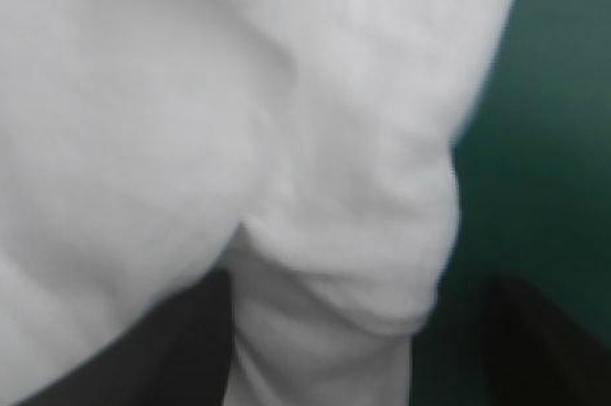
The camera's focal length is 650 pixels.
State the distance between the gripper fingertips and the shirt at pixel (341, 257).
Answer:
0.6 inches
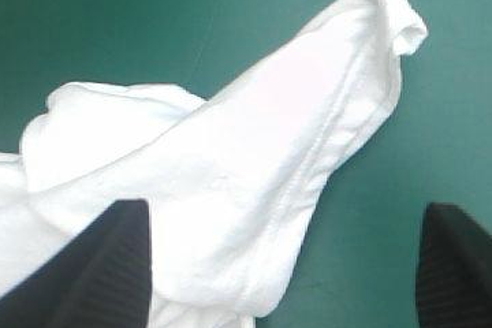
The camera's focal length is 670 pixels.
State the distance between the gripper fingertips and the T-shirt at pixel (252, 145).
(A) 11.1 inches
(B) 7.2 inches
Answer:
B
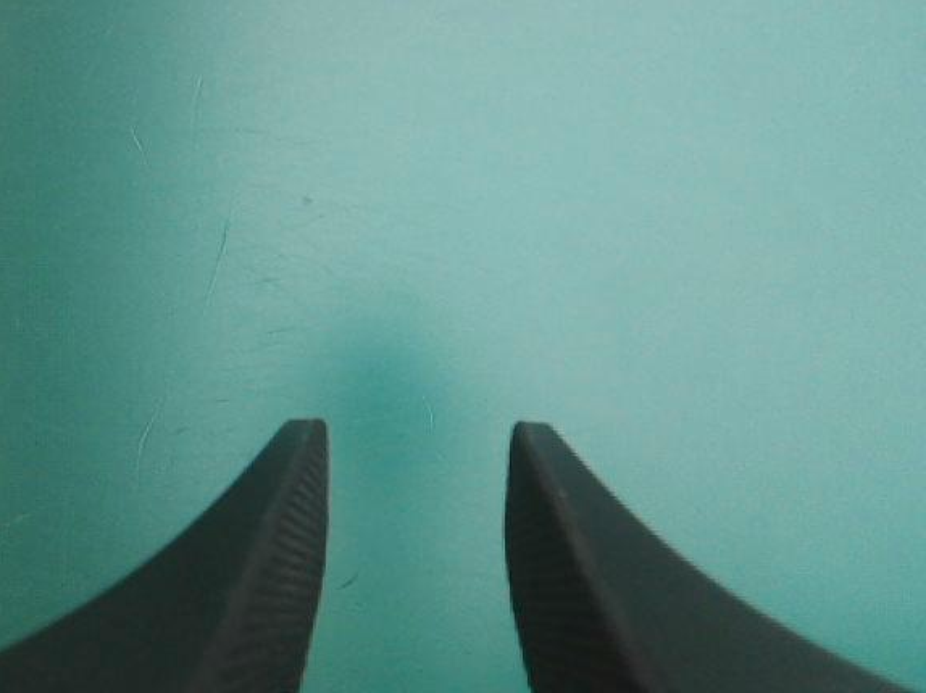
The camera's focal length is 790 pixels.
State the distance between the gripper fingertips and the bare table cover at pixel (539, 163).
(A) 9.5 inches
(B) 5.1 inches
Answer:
A
